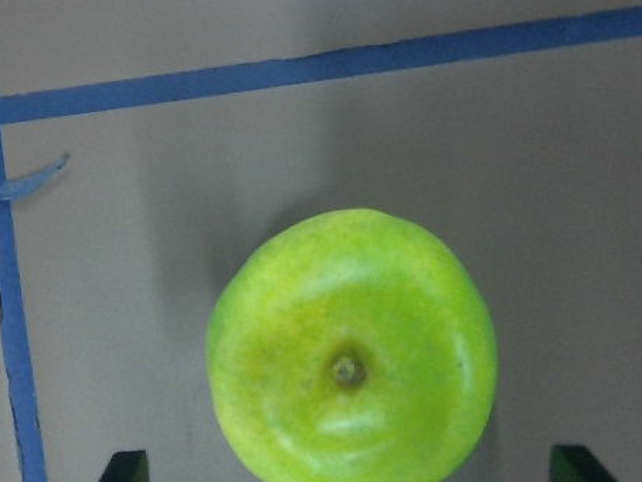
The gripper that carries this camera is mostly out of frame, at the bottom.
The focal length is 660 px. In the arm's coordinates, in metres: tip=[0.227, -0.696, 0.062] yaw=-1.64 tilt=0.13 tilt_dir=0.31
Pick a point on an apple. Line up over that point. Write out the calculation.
Apple: pixel (352, 359)
Spot straight below the gripper: (344, 448)
Error right in the picture ≈ 0.002 m
Error up in the picture ≈ 0.023 m
Picture right, in the arm's axes = (cos(yaw), sin(yaw)) = (cos(-1.64), sin(-1.64)) = (-0.069, -0.998)
Picture up, in the arm's axes = (-sin(yaw), cos(yaw)) = (0.998, -0.069)
Move = error right × picture right + error up × picture up = 0.002 × (-0.069, -0.998) + 0.023 × (0.998, -0.069) = (0.023, -0.004) m
Goal = tip + move = (0.227, -0.696) + (0.023, -0.004) = (0.250, -0.700) m
Distance to move = √(0.023² + (-0.004)²) = 0.023 m
Lined up already (within 0.02 m)? 0.023 ≥ 0.02, so no
